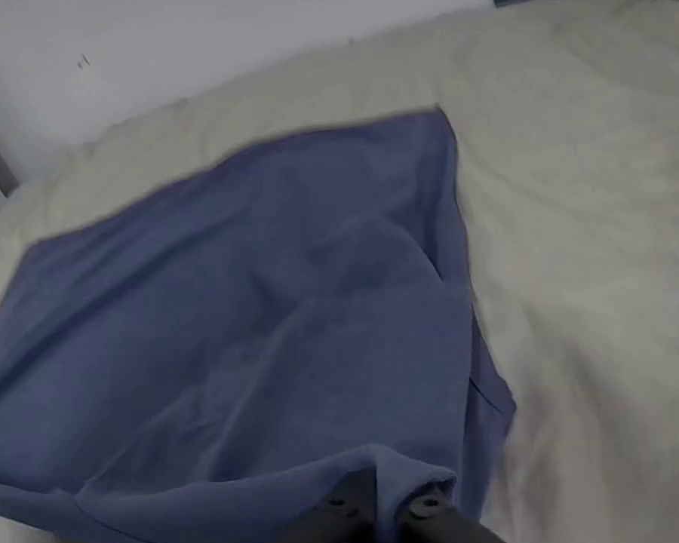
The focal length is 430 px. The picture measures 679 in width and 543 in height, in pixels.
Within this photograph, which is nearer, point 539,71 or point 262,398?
point 262,398

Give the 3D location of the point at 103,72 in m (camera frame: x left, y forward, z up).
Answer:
(0.762, 1.152, 0.628)

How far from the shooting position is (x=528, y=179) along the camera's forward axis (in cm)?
30.2

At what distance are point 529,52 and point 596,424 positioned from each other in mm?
523

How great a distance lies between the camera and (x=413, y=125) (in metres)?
0.40

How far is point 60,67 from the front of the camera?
1142 mm

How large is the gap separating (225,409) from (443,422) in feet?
0.42

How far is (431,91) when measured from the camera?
490mm

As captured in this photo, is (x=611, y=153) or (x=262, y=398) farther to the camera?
(x=611, y=153)

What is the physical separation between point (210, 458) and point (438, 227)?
0.677 feet

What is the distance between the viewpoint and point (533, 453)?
168 millimetres

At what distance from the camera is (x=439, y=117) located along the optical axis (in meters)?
0.40

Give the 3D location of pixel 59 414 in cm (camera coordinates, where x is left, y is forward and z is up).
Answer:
(23.2, 29.3, -11.1)

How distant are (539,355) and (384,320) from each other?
89 millimetres

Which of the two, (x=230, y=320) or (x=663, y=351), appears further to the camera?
(x=230, y=320)

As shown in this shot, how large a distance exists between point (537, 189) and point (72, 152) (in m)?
1.45

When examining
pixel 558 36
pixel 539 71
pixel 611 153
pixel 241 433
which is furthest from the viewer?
pixel 558 36

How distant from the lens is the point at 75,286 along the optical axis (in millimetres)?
414

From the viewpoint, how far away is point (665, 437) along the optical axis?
0.14m

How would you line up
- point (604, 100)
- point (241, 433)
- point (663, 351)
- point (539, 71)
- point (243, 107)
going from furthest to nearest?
point (243, 107)
point (539, 71)
point (604, 100)
point (241, 433)
point (663, 351)

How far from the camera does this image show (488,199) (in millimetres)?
302

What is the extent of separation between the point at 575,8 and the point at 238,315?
0.83 metres

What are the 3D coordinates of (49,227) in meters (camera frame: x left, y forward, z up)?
(0.530, 0.671, 0.084)
